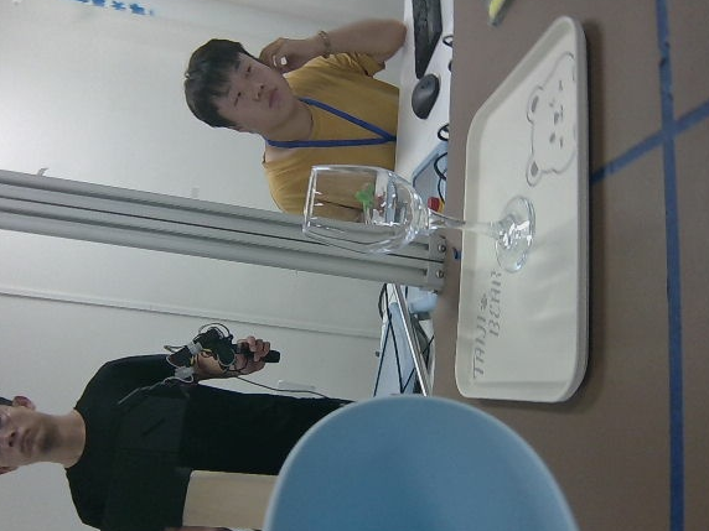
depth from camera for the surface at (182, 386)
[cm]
123.0 cm from the camera.
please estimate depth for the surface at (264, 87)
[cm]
Depth: 135.1 cm.
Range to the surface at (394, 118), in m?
It's 1.521 m away.
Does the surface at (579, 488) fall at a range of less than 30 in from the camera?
Yes.
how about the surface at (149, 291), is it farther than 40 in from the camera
Yes.
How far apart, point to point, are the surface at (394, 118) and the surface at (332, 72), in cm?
That's roughly 20.0 cm.
